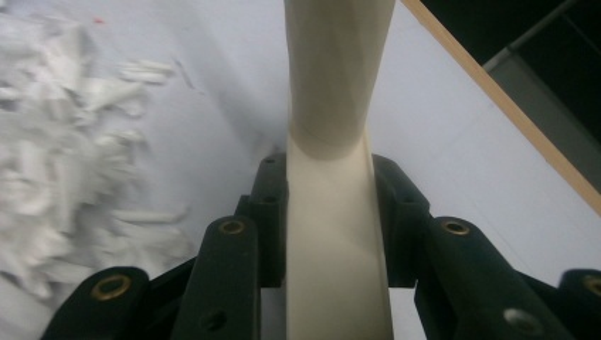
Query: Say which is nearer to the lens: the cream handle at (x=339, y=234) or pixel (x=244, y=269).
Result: Pixel (x=244, y=269), it seems.
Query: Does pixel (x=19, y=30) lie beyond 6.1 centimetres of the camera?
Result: Yep.
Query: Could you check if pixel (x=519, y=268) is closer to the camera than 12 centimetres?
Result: Nope.
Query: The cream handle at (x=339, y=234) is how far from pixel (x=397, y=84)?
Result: Around 21.6 centimetres, point to point.
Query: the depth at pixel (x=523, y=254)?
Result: Roughly 23.1 centimetres from the viewpoint.
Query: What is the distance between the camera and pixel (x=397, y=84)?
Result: It's roughly 26.5 centimetres from the lens.
